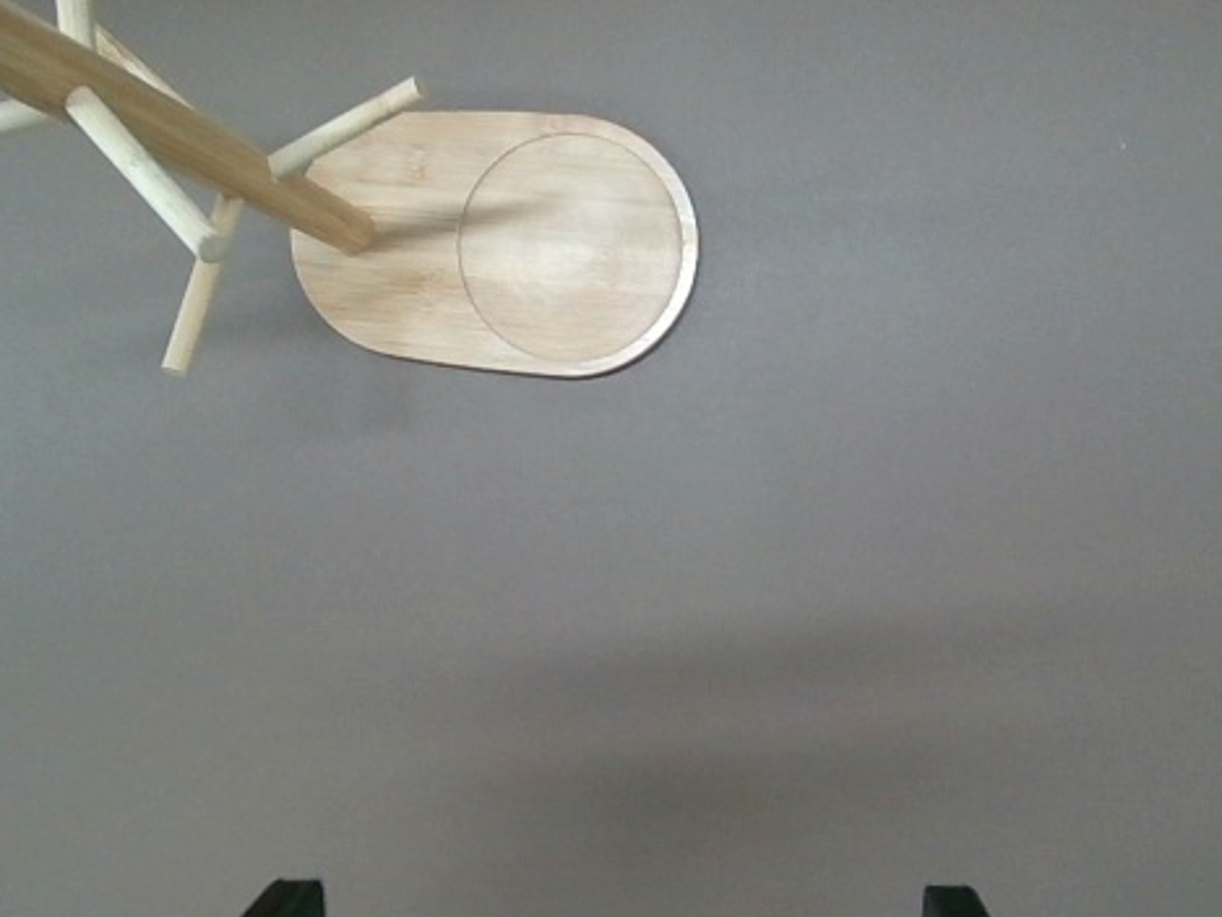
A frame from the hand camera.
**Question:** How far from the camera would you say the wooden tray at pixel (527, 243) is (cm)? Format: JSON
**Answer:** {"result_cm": 53.4}

